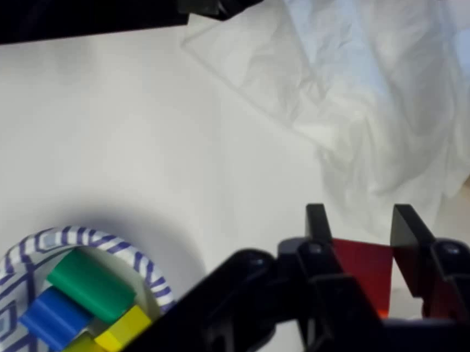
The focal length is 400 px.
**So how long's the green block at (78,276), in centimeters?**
~6.0 cm

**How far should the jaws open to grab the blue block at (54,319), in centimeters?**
~4.0 cm

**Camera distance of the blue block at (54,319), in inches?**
~11.6 in

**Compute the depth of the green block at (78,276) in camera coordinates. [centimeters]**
~29.7 cm

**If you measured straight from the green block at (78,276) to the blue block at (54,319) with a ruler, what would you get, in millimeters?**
~35 mm

